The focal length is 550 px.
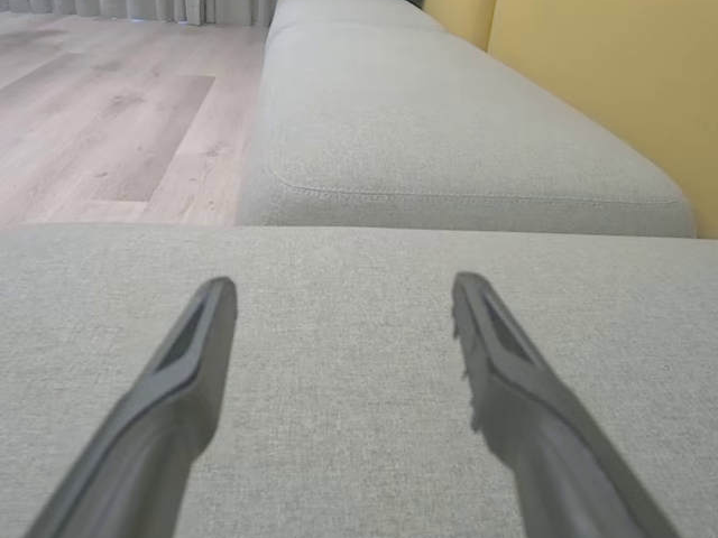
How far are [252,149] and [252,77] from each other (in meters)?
1.70

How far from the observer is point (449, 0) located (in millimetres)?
1882

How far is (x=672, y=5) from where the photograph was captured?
2.602 ft

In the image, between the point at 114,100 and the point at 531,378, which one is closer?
the point at 531,378

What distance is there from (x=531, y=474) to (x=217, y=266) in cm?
33.2

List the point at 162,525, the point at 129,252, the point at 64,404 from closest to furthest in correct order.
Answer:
the point at 162,525 → the point at 64,404 → the point at 129,252

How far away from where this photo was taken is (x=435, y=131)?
2.307 ft

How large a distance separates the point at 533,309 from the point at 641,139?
635 mm

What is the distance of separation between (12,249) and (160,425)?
39.6 cm

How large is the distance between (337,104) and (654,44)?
49.6 cm

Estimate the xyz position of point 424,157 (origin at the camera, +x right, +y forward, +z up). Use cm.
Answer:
(7.8, 65.3, 13.4)

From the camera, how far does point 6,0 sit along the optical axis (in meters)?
3.21

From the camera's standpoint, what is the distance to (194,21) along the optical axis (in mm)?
3328

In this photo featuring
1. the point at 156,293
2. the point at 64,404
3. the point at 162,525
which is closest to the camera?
the point at 162,525

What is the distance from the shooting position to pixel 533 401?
0.250 feet

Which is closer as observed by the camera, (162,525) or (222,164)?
(162,525)

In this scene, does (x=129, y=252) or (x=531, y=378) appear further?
(x=129, y=252)

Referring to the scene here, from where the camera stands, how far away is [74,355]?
29.2cm

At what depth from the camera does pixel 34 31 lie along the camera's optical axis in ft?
9.02

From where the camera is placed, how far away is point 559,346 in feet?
1.06

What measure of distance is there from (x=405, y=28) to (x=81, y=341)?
1.41 m

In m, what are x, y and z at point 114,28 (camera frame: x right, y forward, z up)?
(-1.393, 3.006, 1.376)

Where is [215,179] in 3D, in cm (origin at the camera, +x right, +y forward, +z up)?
(-36.6, 138.2, 22.9)
